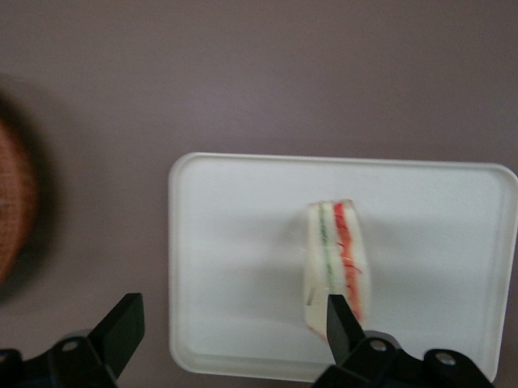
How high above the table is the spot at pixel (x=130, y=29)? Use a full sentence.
Measured up from the table, the spot at pixel (x=130, y=29) is at 0.0 cm.
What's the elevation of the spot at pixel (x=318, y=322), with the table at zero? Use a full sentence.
Relative to the table, the height of the spot at pixel (x=318, y=322) is 2.8 cm.
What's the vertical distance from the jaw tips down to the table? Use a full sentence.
The tool tip's height over the table is 20.0 cm.
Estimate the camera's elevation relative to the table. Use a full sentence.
The camera is 35.5 cm above the table.
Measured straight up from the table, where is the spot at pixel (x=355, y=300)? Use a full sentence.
Measured up from the table, the spot at pixel (x=355, y=300) is at 7.2 cm.
